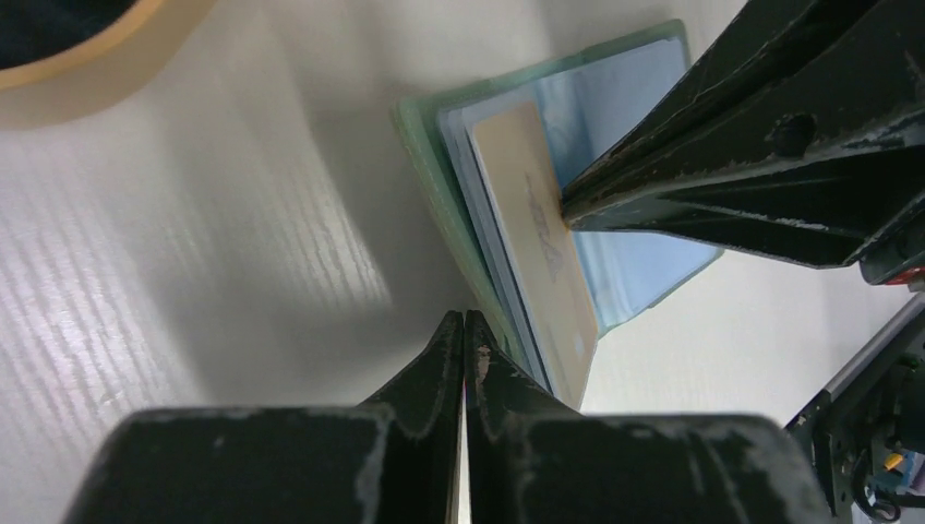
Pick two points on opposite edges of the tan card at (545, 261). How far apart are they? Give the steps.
True size ≈ 8.5 cm
Opposite edges: (501, 113), (583, 389)
Size in pixels = √((583 − 501)² + (389 − 113)²) = 288 px
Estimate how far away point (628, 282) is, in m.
0.181
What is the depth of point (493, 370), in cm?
9.5
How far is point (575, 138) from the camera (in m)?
0.157
